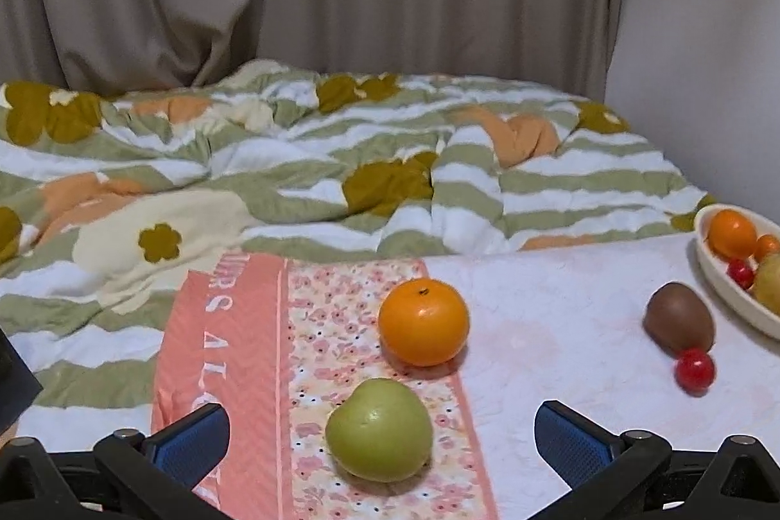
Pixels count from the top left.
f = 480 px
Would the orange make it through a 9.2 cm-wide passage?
yes
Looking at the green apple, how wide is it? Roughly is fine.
~5 cm
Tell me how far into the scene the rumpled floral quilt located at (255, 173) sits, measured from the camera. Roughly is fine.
~84 cm
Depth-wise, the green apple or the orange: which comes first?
the green apple
